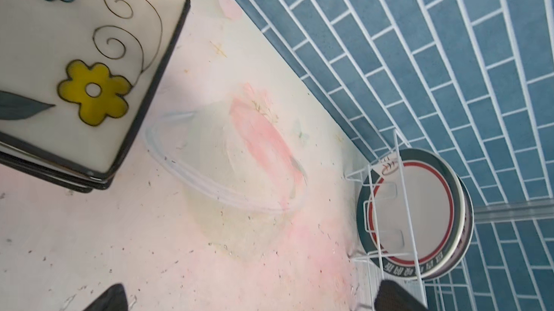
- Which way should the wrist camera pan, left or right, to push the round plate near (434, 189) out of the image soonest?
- Left.
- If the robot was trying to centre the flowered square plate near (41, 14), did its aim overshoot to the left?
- No.
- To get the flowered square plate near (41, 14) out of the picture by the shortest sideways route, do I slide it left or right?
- Left.
